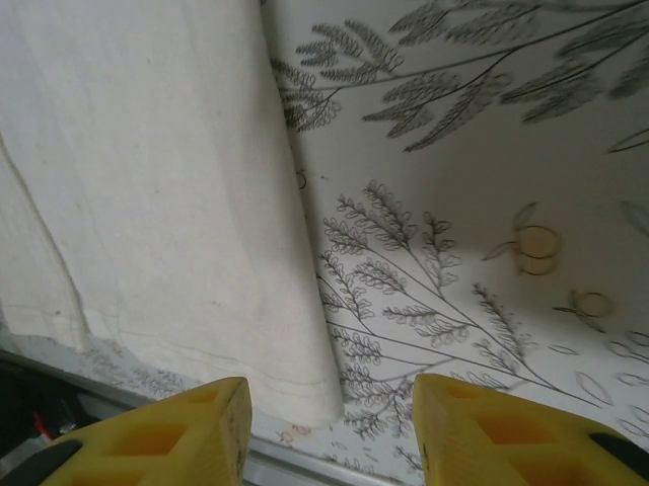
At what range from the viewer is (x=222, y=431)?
0.072 meters

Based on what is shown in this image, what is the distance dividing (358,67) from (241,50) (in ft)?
0.121

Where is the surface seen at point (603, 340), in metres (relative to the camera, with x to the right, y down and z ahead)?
(0.069, 0.024, 0.098)

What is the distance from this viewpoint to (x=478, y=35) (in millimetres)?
85

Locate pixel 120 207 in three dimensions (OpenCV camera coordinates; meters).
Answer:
(-0.092, -0.016, 0.174)

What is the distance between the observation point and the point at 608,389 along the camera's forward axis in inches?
4.01

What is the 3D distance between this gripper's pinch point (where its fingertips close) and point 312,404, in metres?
0.061

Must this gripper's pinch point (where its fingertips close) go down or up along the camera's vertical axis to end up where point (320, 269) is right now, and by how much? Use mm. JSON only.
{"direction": "up", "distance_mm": 26}

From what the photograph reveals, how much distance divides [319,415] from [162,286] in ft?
0.303

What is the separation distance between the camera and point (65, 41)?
0.149 metres

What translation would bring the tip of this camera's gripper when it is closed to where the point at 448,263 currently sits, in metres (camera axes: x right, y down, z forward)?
(0.032, -0.030, 0.016)

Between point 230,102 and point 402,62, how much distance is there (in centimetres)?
5.6

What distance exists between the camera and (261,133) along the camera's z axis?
4.75 inches

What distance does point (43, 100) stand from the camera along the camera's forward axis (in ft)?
0.562

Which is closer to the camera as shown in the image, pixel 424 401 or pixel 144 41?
pixel 424 401

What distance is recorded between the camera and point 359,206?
11.6cm

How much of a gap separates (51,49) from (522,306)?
193 millimetres

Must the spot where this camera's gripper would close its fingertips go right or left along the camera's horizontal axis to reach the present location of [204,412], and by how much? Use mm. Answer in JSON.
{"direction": "left", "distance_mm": 24}

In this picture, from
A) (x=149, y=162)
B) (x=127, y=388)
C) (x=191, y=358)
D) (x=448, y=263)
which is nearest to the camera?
(x=448, y=263)

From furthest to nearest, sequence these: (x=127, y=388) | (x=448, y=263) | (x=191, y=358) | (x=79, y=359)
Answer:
(x=79, y=359) > (x=127, y=388) > (x=191, y=358) > (x=448, y=263)

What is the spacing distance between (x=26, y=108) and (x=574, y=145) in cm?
21.7

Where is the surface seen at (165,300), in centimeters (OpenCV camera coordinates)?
(-7.6, 2.7, 18.5)

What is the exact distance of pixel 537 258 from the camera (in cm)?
9.7

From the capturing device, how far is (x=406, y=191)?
107 mm

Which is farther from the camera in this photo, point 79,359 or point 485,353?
point 79,359

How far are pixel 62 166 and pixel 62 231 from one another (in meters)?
0.044

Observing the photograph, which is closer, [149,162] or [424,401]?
[424,401]
